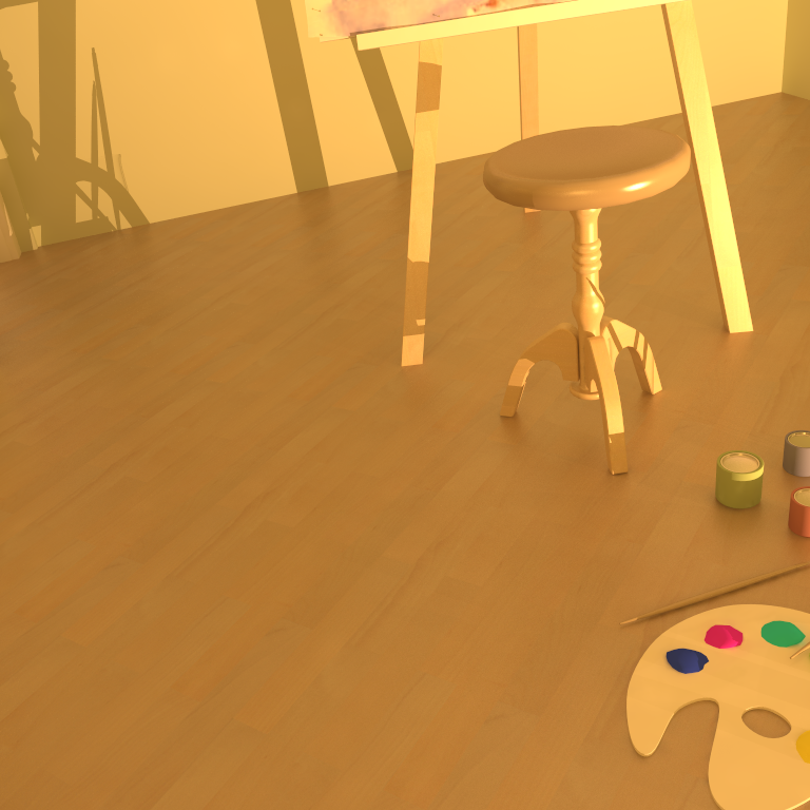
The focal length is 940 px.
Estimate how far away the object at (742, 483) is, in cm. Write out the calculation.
Endpoints: (739, 450), (739, 508)
Real span ≈ 9.8 cm
Span in the image = 508 − 450 = 58 px
Distance from the camera = focal length × real span / span in the image = 940 × 9.8 / 58 = 158.8 cm
